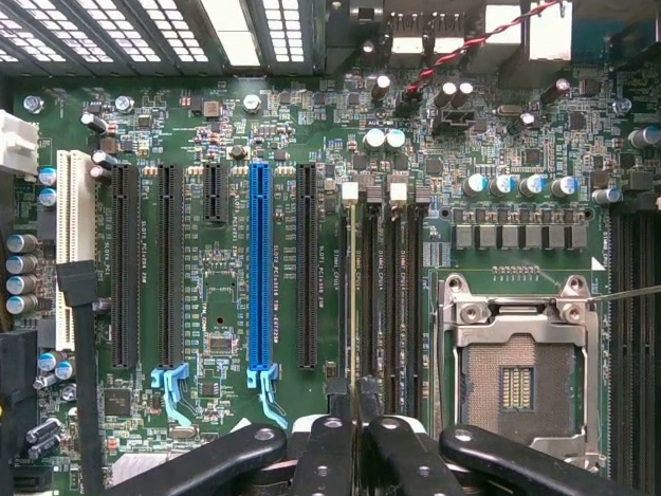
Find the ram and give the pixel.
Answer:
[354, 313]

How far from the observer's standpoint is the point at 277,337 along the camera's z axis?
19.0 cm

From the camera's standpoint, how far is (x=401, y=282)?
189mm

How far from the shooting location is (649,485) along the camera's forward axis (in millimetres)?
188

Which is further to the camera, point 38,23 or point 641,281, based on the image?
point 641,281

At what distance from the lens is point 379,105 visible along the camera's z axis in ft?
0.634

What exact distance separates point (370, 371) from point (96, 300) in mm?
123

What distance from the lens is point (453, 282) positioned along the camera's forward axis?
192mm

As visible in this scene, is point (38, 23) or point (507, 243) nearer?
point (38, 23)

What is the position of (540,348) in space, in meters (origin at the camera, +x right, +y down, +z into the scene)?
(0.096, 0.046, 0.188)

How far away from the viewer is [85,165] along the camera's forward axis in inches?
7.12

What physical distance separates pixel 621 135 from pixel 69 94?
0.258 metres

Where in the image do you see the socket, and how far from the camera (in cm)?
(517, 375), 18.9 cm

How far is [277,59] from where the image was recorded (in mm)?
177

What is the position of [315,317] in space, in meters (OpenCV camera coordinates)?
(-0.007, 0.031, 0.187)

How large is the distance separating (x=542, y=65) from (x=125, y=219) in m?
0.189

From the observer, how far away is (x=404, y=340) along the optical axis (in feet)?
0.617

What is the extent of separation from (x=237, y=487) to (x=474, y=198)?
0.154 meters
